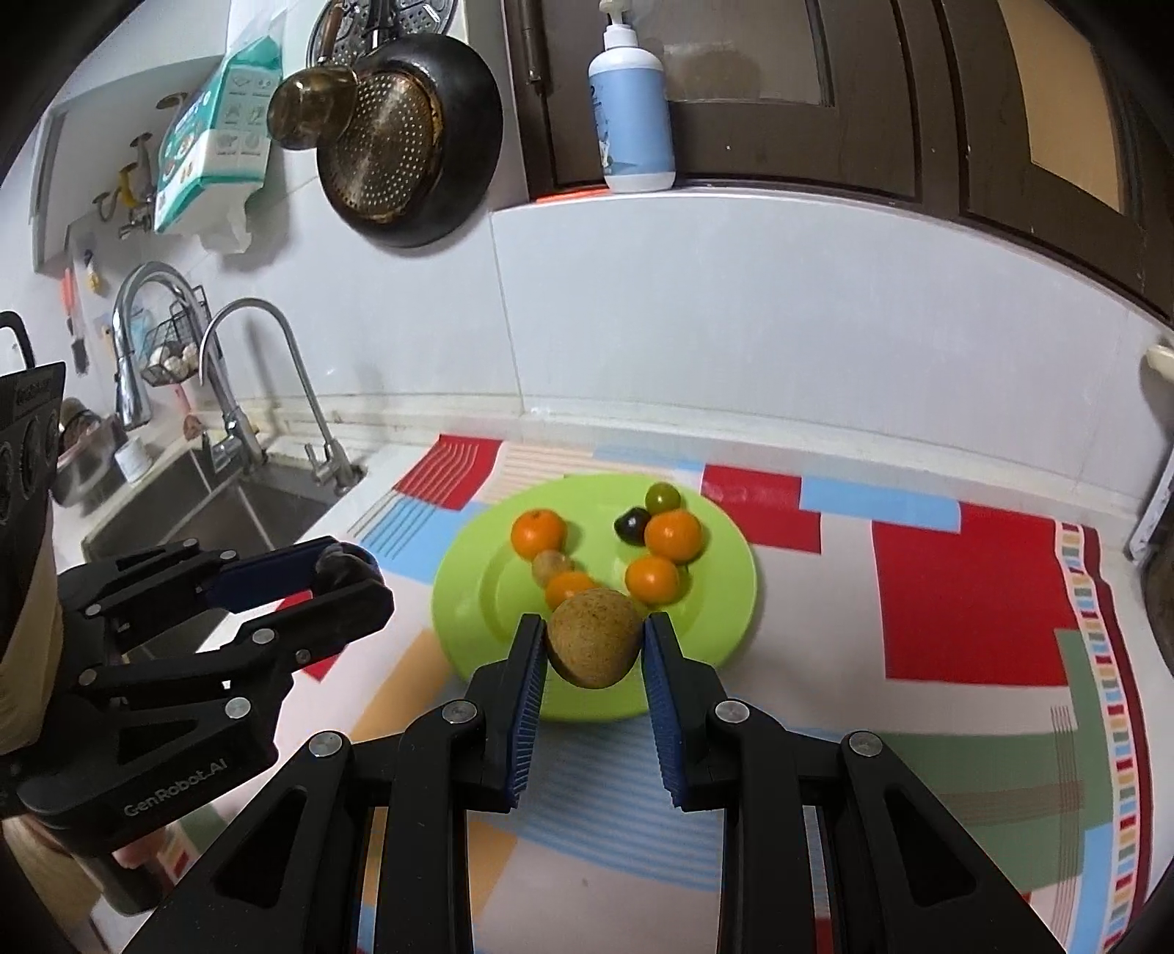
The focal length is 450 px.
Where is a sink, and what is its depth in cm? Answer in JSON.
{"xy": [213, 507], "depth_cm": 51.8}
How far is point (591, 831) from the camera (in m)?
0.181
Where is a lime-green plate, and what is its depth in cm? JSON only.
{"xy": [470, 588], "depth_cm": 30.5}
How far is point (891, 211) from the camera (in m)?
0.228
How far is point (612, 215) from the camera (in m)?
0.300
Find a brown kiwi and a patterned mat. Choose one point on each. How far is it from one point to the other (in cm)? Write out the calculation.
Brown kiwi: pixel (593, 639), depth ≈ 10.5 cm
Patterned mat: pixel (969, 595), depth ≈ 24.9 cm
Gap in the image plane ≈ 28.7 cm
Depth gap = 24.9 − 10.5 = 14.4 cm
Straight-line distance = √(gap in the image plane² + depth gap²) = √(28.7² + 14.4²) = 32.1 cm
